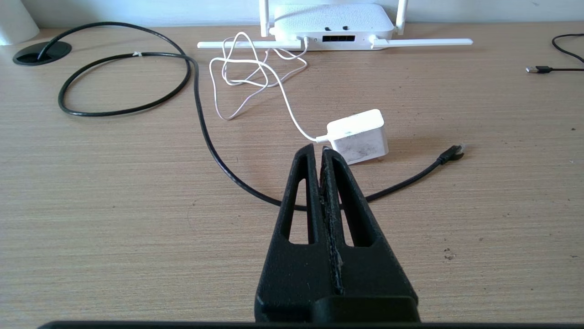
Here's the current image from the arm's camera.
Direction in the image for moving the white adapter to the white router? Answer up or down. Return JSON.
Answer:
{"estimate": "up"}
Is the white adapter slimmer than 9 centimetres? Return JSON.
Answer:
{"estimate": true}
